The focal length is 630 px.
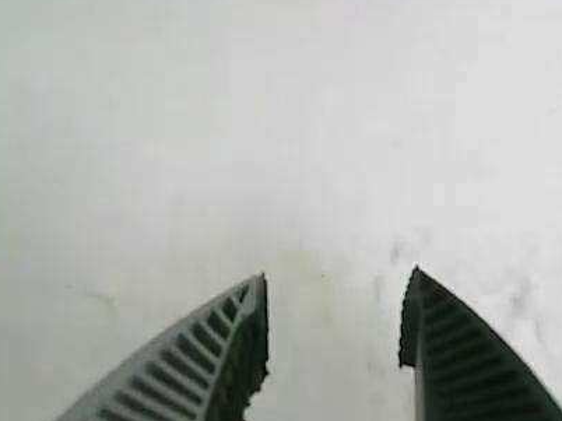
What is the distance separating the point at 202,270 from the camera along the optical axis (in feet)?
1.140

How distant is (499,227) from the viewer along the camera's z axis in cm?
35.6

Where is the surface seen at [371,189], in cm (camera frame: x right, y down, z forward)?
(5.4, -1.2, 37.5)

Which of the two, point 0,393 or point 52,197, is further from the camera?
point 52,197

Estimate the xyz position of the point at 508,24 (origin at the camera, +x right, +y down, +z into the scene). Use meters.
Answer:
(0.170, -0.139, 0.460)

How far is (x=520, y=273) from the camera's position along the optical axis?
13.36 inches

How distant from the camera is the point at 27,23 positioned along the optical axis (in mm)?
473

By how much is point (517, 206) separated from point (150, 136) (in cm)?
22.9

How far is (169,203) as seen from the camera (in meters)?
0.374

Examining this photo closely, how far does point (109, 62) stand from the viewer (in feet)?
1.465

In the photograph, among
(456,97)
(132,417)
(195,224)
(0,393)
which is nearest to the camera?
(132,417)

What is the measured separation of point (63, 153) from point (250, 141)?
0.384 feet

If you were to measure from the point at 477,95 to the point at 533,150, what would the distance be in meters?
0.055

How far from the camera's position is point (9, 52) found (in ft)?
1.491

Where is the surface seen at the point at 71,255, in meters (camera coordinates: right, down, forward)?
(-0.115, 0.024, 0.356)

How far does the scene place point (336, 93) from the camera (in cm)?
42.3

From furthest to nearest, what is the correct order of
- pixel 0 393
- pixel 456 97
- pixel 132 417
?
pixel 456 97 > pixel 0 393 > pixel 132 417

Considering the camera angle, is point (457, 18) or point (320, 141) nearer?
point (320, 141)

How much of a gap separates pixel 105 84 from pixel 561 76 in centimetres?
31.4

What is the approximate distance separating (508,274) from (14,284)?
0.866 feet

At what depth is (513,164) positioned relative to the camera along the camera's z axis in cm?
38.2

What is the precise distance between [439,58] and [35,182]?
281 millimetres

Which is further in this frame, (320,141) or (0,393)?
(320,141)
